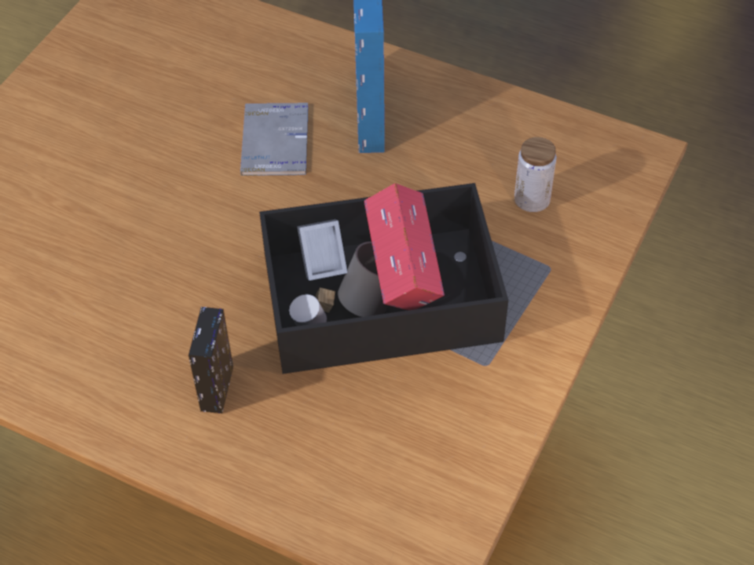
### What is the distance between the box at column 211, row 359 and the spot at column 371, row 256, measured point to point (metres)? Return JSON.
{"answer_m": 0.37}

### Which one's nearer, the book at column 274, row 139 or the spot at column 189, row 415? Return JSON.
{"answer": "spot at column 189, row 415"}

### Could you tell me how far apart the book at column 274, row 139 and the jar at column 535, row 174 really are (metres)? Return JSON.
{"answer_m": 0.52}

